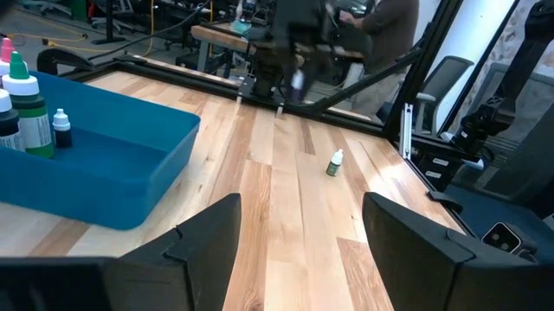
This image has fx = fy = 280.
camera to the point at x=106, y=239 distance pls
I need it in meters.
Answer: About 0.262 m.
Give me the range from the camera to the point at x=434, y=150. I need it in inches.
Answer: About 30.9 in.
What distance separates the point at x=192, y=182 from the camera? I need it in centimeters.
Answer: About 37.4 cm.
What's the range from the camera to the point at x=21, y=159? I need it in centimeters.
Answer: About 23.7 cm.
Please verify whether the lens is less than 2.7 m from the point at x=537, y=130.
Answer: Yes.
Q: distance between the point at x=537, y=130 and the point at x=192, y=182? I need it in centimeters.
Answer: About 160.5 cm.
